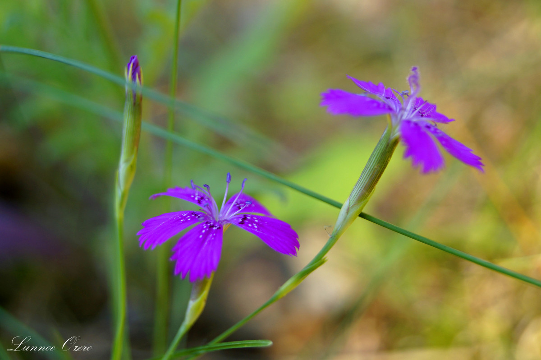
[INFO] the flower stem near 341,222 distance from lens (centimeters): 6.0
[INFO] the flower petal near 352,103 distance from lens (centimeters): 5.8
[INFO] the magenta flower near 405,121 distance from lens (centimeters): 5.8
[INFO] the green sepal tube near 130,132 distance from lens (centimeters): 6.5
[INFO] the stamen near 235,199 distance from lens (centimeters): 6.6
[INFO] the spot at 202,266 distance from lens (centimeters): 5.6
